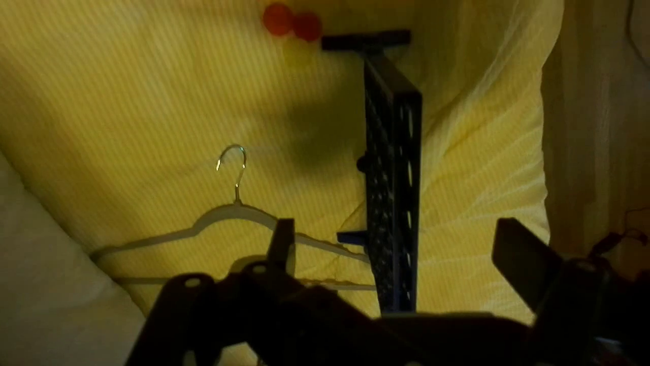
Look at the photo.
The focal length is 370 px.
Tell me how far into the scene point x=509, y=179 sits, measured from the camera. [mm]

Close to 518 mm.

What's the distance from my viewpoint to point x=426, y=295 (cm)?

It's 60.9 cm away.

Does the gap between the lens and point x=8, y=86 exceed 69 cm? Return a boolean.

false

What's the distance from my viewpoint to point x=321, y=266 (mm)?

Looks like 566 mm.

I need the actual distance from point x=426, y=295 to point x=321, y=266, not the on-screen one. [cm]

My estimate is 18.6 cm.

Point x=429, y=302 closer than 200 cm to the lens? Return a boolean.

true

